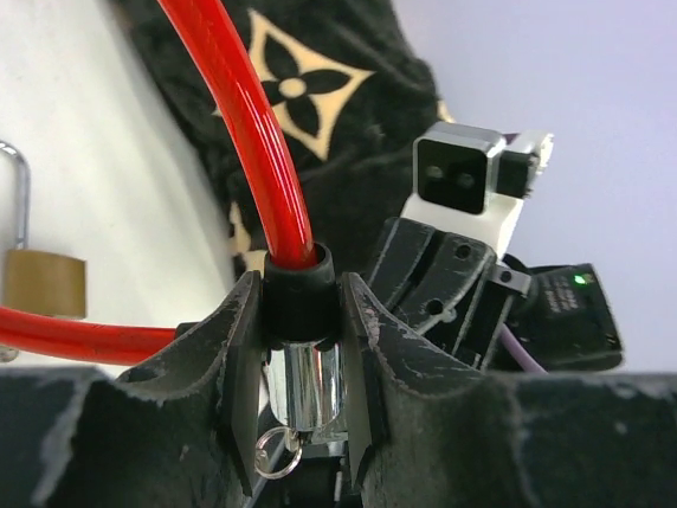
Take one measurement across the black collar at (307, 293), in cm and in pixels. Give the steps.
Real span ≈ 2.1 cm
Edge pixels: (262, 295), (338, 292)
Apparent span = √((338 - 262)² + (295 - 292)²) = 76 px
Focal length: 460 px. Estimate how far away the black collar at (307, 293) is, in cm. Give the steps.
Distance = focal length × real span / apparent span = 460 × 2.1 / 76 = 12.7 cm
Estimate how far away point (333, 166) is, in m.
0.476
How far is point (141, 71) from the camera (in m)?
0.504
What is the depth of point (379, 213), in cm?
49.3
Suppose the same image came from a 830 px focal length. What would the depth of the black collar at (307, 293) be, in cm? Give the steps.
Distance = focal length × real span / apparent span = 830 × 2.1 / 76 = 22.9 cm
